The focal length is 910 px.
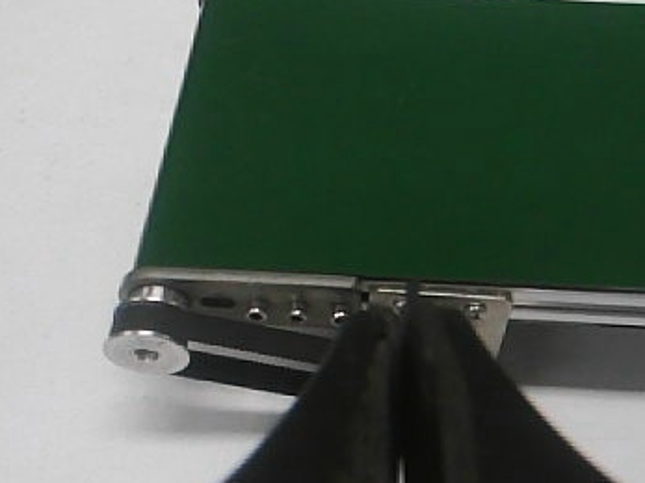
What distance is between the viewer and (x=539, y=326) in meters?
0.375

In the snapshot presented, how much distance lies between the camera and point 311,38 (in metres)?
0.379

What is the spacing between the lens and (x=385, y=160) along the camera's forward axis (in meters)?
0.340

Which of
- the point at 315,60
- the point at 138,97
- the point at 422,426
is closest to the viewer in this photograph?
the point at 422,426

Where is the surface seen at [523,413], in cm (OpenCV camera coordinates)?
(2.0, 1.7, 9.0)

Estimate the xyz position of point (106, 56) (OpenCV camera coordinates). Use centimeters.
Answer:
(-11.0, -9.5, 47.0)

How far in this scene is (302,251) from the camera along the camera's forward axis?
0.317 meters

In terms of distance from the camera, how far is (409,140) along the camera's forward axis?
345 millimetres

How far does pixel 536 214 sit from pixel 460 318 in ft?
0.711

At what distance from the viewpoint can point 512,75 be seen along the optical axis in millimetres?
364

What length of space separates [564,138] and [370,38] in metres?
0.093

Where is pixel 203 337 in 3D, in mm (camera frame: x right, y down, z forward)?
(-38, 31, 304)

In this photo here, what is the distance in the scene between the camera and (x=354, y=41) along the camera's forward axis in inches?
14.85

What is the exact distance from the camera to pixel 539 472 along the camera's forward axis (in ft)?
0.256

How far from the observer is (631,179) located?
1.086 ft

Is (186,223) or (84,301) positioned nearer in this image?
(186,223)

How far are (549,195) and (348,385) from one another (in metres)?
0.244

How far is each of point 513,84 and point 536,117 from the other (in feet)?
0.065

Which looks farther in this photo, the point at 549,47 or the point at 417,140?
the point at 549,47

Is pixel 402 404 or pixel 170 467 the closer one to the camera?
pixel 402 404

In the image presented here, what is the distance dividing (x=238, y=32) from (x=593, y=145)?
0.153m

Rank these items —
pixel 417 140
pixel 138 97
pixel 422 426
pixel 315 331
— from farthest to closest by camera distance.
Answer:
pixel 138 97
pixel 417 140
pixel 315 331
pixel 422 426

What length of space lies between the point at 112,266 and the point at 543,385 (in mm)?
186
